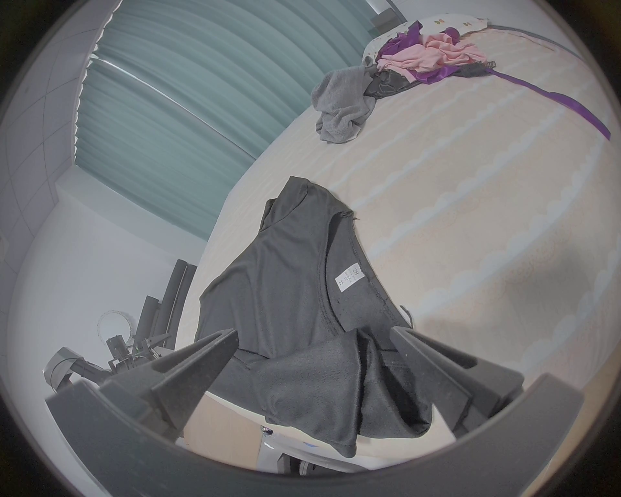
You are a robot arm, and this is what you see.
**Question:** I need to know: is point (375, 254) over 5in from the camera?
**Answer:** Yes

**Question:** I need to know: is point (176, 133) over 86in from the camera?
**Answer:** No

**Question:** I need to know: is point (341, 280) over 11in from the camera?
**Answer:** No

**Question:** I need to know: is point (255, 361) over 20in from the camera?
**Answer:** No

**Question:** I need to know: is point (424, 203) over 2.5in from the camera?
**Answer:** Yes

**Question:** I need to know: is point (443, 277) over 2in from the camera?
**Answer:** Yes

